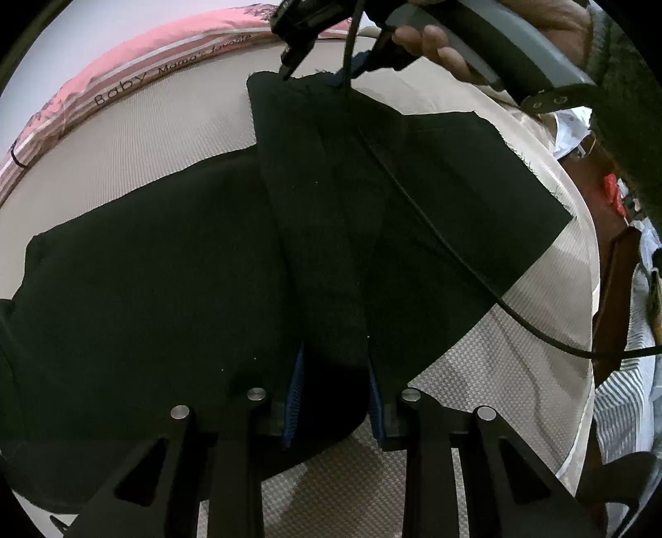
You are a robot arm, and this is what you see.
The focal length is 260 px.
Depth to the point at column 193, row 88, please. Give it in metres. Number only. 0.219
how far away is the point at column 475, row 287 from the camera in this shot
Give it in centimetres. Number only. 15.3
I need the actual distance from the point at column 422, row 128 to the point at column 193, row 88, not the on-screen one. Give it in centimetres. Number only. 28.2
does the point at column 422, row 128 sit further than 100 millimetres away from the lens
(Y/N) Y
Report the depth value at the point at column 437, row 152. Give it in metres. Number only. 0.201
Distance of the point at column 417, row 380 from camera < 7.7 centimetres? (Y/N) N
